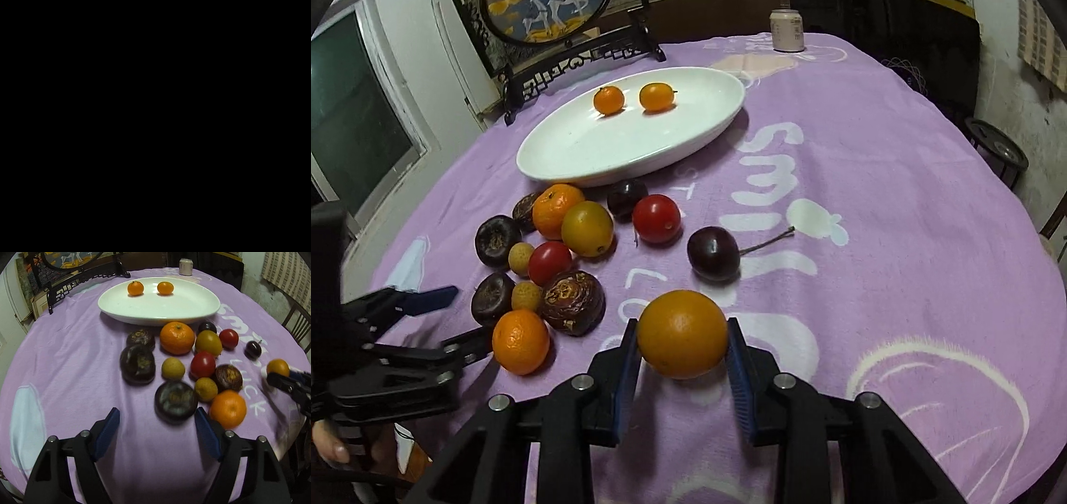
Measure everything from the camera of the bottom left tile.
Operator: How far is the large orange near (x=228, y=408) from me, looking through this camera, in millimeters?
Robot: 94 millimeters.
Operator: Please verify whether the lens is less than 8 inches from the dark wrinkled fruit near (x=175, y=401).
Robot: Yes.
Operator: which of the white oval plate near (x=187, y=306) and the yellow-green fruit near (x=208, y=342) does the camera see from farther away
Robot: The white oval plate.
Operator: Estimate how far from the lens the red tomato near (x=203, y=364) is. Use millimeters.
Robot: 124 millimeters.
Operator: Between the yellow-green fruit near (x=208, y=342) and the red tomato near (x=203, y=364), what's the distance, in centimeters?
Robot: 3.2 centimeters.
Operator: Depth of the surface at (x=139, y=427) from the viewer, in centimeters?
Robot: 11.1 centimeters.
